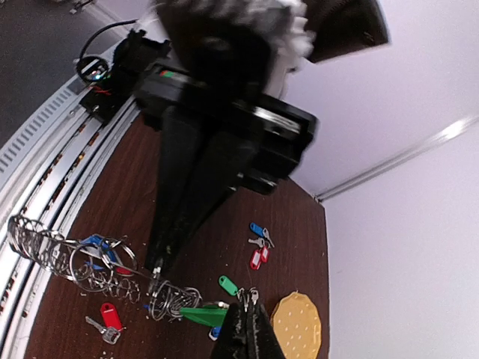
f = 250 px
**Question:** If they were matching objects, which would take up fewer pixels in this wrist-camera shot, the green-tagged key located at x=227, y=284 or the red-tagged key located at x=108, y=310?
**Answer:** the green-tagged key

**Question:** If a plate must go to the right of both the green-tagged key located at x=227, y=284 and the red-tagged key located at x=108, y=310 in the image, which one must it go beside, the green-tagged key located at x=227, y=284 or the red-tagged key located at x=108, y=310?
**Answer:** the green-tagged key

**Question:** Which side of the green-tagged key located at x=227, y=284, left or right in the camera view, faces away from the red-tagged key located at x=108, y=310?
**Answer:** right

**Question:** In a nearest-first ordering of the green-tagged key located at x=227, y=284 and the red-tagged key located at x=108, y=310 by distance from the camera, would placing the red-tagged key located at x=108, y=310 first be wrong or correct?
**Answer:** correct

